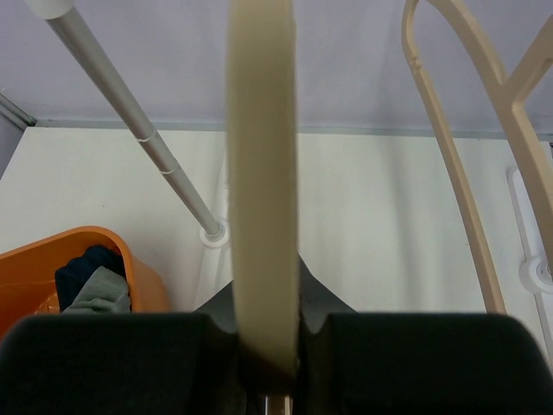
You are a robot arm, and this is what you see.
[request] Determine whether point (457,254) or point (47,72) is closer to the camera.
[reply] point (457,254)
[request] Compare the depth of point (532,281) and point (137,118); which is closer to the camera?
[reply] point (137,118)
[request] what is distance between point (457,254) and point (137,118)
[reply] around 512 millimeters
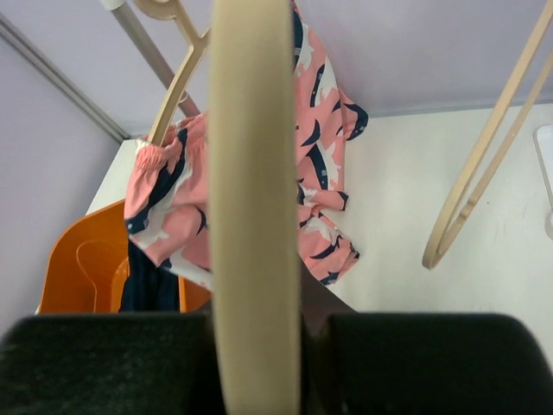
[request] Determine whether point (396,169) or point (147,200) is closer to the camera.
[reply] point (147,200)
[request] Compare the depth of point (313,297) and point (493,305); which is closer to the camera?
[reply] point (313,297)
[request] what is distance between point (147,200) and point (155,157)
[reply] around 42 millimeters
